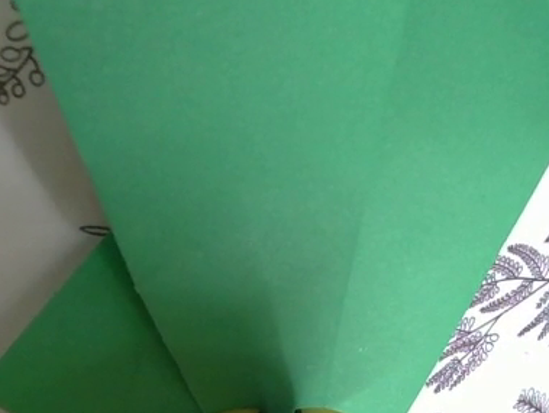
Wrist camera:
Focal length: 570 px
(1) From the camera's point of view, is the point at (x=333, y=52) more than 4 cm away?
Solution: yes
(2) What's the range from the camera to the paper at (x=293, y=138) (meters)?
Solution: Roughly 0.079 m.
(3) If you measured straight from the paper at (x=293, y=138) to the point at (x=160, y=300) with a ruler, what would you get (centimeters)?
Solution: Straight line: 2.9 cm.
